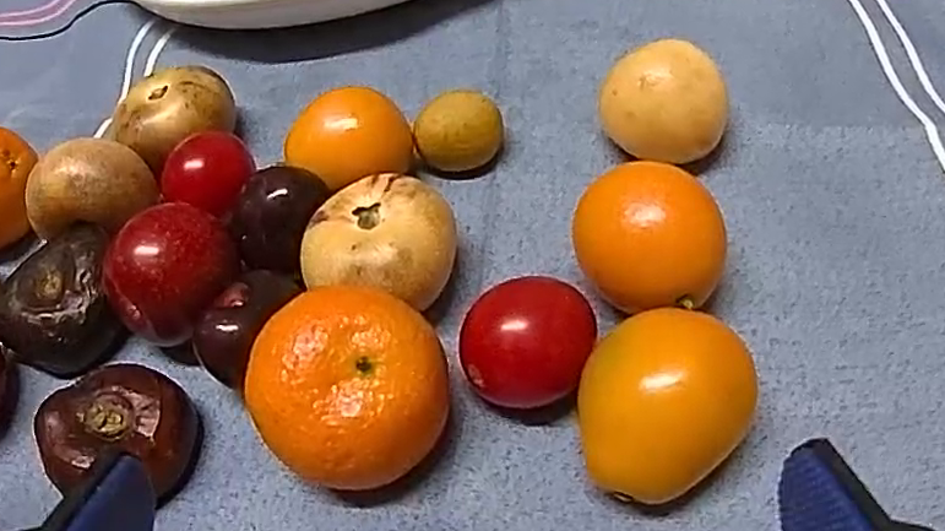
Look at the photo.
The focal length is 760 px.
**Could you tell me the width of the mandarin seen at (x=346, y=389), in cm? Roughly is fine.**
I'd say 4 centimetres.

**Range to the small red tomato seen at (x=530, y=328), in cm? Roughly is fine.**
Estimated at 16 centimetres.

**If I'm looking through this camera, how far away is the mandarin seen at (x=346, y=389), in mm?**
The camera is 147 millimetres from the mandarin seen at (x=346, y=389).

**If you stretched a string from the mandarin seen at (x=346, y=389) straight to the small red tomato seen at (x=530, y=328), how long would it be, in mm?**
42 millimetres

